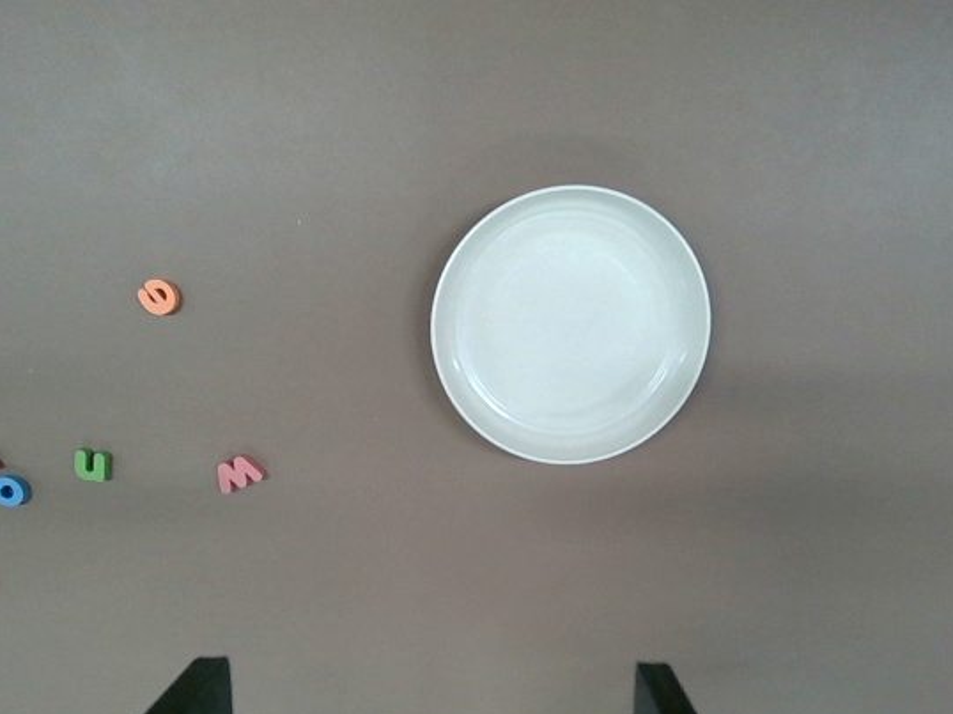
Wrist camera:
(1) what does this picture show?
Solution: it's a top-down view of an empty plate and some little coloured letters on a plain surface, with gripper tips at the bottom.
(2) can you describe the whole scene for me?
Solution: a round, pale plate sits empty on a plain grey-brown surface, a bit right of the middle. a few small colourful letter-shaped pieces in orange, green, pink and blue are scattered on the left. two dark gripper fingers poke in at the bottom edge.
(3) The beige plate at (x=569, y=325) less wide than 80 mm?
Solution: No
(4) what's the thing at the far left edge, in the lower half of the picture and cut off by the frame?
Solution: it's a small blue rounded piece with a hole in it, like a letter, with a bit of something reddish just above it.
(5) Camera distance of the beige plate at (x=569, y=325)?
Solution: 504 mm
